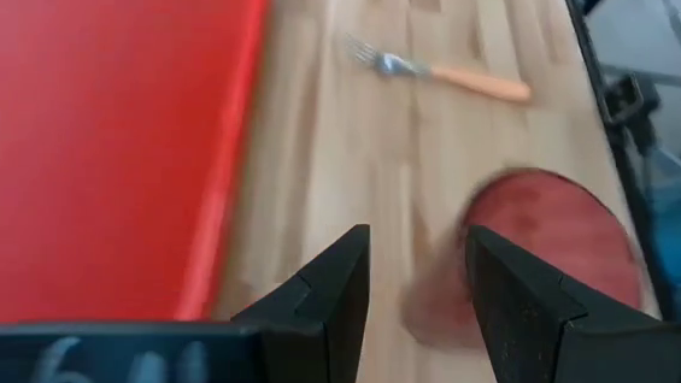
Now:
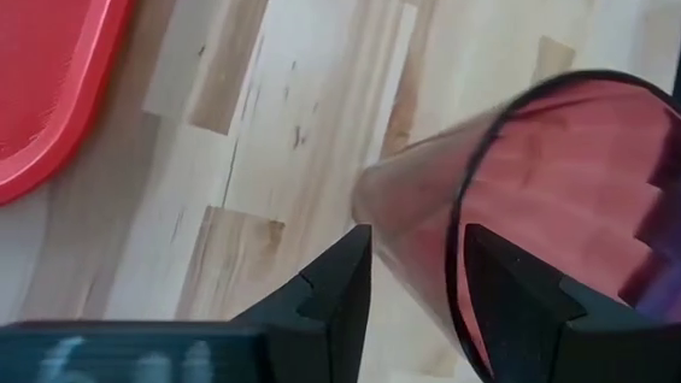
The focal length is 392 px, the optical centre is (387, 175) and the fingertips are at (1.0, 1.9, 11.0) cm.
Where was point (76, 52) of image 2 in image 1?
[199, 251]
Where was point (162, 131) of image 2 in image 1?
[254, 294]
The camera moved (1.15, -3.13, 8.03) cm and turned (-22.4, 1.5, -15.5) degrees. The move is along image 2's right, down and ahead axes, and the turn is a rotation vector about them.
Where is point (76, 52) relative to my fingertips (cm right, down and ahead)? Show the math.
In image 1: (199, 251)
Lens distortion: small
With the camera's turn undone = (199, 251) rotated by (22.4, -1.5, 15.5) degrees = (188, 40)
Shift in x = 188 - 76 = 112 px
Pixels from centre = 188 - 387 = -199 px
Depth = (focal length · move right - pixels from centre · move ahead) / shift = (392 · 1.15 - (-199) · 8.03) / 112 = (450.8 - (-1597.97)) / 112 = 2048.77 / 112 = 18.3 cm
Right of the camera ≈ -14.7 cm
Down from the camera ≈ -5.8 cm
From the fingertips = (right, down, depth) - fingertips = (-14.7, -5.8, 18.3) - (1.0, 1.9, 11.0) = (-15.7, -7.7, 7.3) cm
Between the fingers? no
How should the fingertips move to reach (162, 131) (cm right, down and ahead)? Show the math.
In image 1: (254, 294)
Lens distortion: small
With the camera's turn undone = (254, 294) rotated by (22.4, -1.5, 15.5) degrees = (239, 99)
Shift in x = 239 - 162 = 77 px
Pixels from centre = 239 - 387 = -148 px
Depth = (focal length · move right - pixels from centre · move ahead) / shift = (392 · 1.15 - (-148) · 8.03) / 77 = (450.8 - (-1188.44)) / 77 = 1639.24 / 77 = 21.3 cm
Right of the camera ≈ -12.4 cm
Down from the camera ≈ -2.4 cm
From the fingertips = (right, down, depth) - fingertips = (-12.4, -2.4, 21.3) - (1.0, 1.9, 11.0) = (-13.4, -4.3, 10.3) cm
Between the fingers? no
